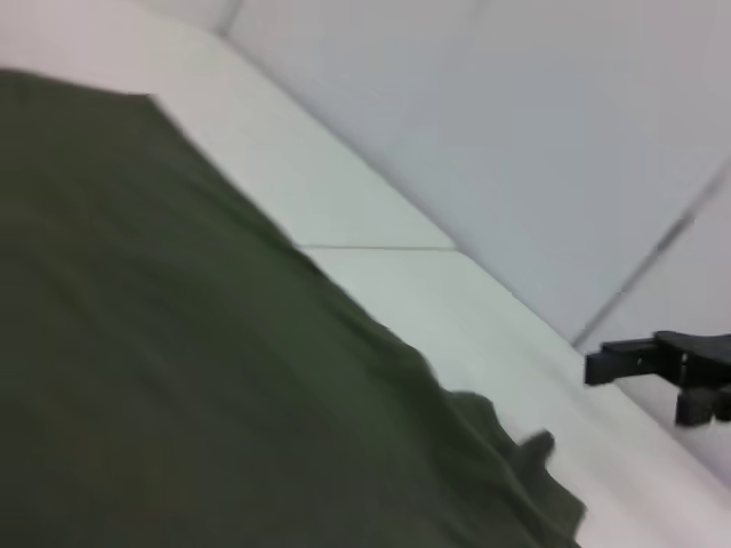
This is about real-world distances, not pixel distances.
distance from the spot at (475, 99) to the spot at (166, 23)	473 mm
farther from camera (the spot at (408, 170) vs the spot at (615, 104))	the spot at (408, 170)
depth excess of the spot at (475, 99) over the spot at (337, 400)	483 mm
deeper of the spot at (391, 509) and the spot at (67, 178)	the spot at (67, 178)
